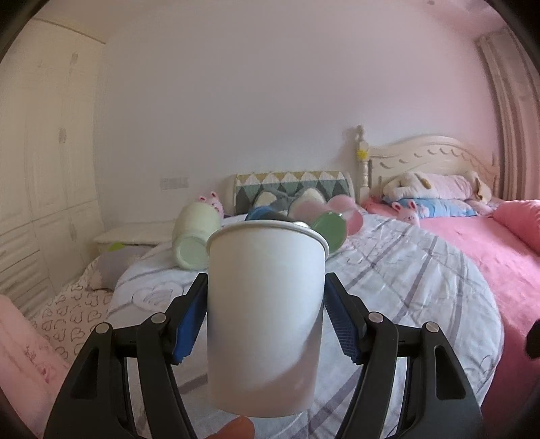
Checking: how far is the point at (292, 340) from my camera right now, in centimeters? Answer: 7.6 cm
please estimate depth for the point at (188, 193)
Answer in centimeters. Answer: 143.2 cm
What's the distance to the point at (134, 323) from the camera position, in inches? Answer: 6.0 in
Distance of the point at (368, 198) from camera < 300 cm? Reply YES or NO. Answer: YES
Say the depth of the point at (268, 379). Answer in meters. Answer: 0.066 m
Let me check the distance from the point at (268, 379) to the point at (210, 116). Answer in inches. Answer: 58.4 in
